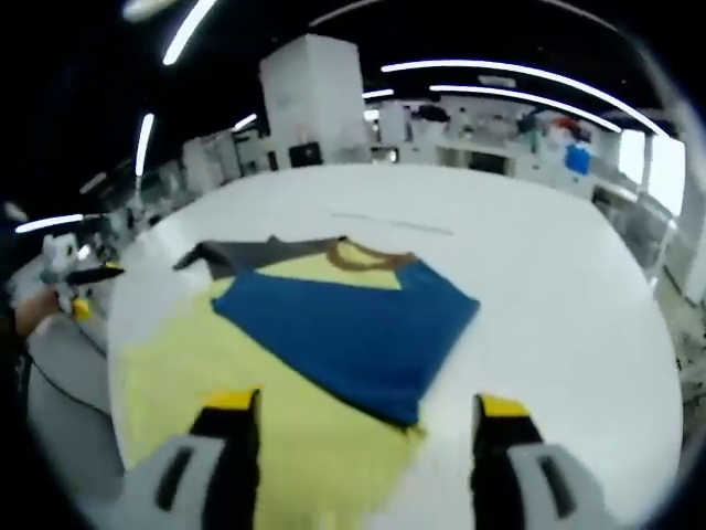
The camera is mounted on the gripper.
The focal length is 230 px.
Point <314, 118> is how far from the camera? That's 215.6 cm.
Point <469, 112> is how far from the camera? That's 429.8 cm.
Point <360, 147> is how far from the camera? That's 233.3 cm.
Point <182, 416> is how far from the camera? That's 15.2 cm.
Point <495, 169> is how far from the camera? That's 241.3 cm.
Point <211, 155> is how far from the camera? That's 420.5 cm.
